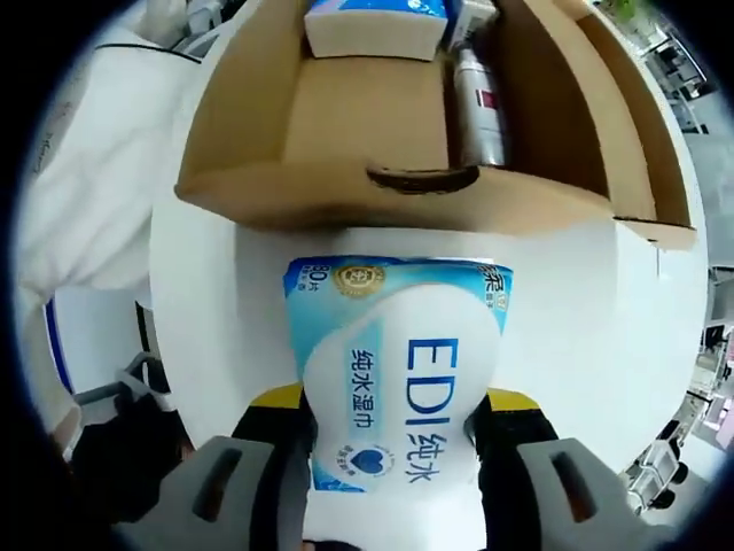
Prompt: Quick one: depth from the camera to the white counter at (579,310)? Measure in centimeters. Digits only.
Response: 15

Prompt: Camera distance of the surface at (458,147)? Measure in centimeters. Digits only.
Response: 13

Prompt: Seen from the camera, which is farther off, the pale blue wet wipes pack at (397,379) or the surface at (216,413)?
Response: surface at (216,413)

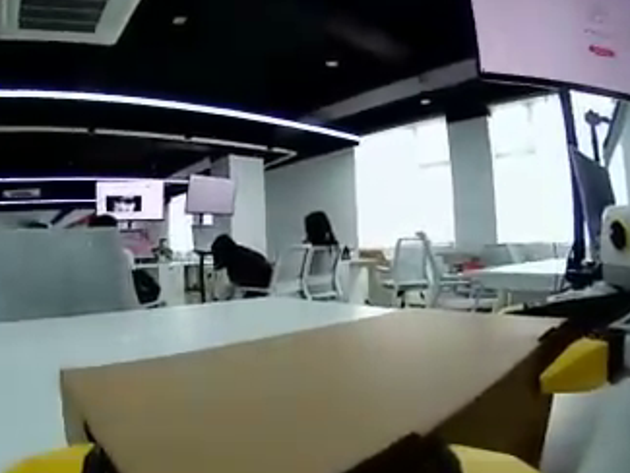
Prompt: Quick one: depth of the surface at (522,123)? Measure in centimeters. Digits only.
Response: 443

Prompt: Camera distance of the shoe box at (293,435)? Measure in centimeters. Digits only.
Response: 11

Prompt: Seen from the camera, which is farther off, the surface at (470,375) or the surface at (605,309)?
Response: surface at (605,309)

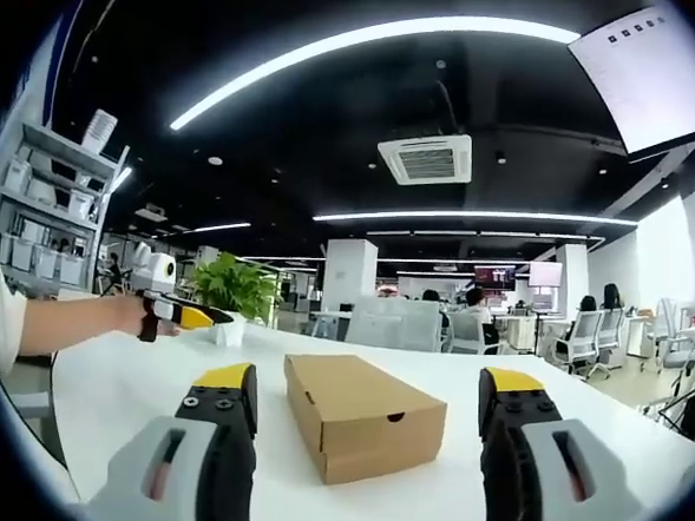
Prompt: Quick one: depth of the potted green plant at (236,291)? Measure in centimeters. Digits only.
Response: 79

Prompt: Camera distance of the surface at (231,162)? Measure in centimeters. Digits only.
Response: 304

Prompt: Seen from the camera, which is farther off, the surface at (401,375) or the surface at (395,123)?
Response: surface at (395,123)

